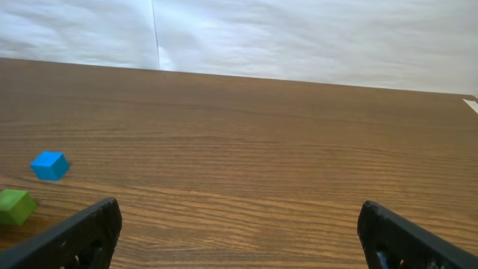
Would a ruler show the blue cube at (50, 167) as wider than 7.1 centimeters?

no

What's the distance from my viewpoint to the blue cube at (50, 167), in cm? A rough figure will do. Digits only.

31

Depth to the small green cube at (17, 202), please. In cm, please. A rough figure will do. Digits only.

26

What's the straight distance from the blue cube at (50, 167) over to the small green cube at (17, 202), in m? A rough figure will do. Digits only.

0.06

